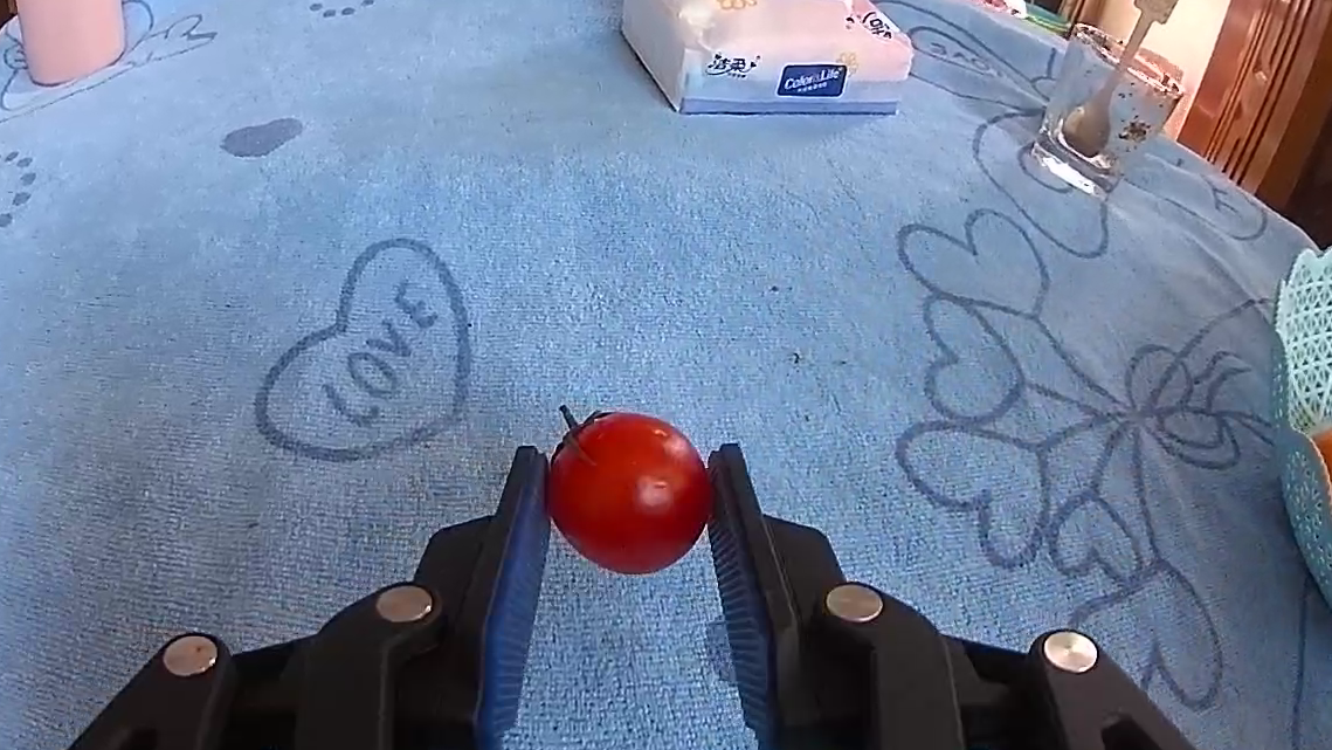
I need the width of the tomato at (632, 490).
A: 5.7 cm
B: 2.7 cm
B
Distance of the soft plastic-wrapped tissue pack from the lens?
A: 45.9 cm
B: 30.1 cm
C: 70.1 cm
B
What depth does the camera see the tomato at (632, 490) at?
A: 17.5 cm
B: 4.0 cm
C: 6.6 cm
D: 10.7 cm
D
